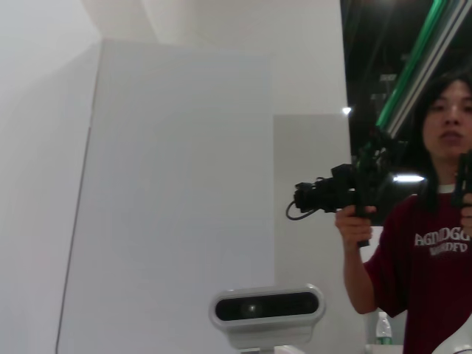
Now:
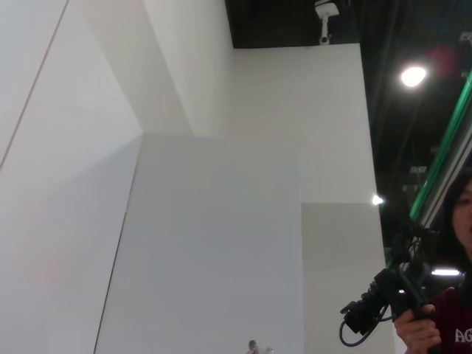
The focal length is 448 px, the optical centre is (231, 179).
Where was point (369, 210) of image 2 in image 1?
[339, 120]
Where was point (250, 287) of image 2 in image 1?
[221, 200]
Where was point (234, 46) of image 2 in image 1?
out of view
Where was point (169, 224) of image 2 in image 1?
[137, 139]
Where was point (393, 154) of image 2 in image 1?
[364, 62]
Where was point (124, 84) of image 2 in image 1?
out of view
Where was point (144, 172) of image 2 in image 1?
[106, 83]
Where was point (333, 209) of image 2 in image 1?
[303, 119]
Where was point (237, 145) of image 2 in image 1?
[205, 54]
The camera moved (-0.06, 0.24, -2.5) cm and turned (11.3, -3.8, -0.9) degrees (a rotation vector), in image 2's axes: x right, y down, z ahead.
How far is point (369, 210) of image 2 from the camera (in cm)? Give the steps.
Same point in image 1: (339, 120)
Lens distortion: small
Corrected for the turn = (339, 120) rotated by (-11.3, 3.8, 0.9) degrees = (371, 210)
Shift in x = 371 - 369 = 2 px, too small to triangulate
Estimated depth ~ 204.5 cm
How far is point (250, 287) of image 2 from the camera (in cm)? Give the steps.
Same point in image 1: (221, 200)
Lens distortion: small
Corrected for the turn = (221, 200) rotated by (-11.3, 3.8, 0.9) degrees = (250, 291)
Shift in y = 291 - 287 = 4 px, too small to triangulate
Estimated depth ~ 89.2 cm
